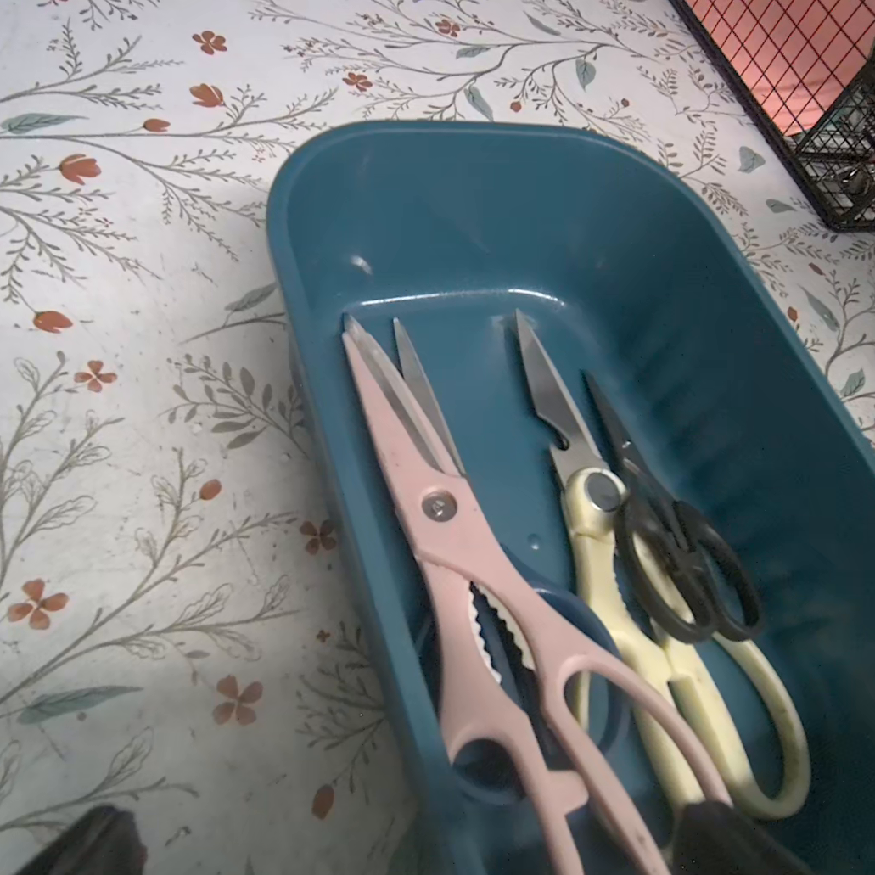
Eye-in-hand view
**The distance from the gripper fingertips to the pink scissors located at (461, 557) is what?**
9.2 cm

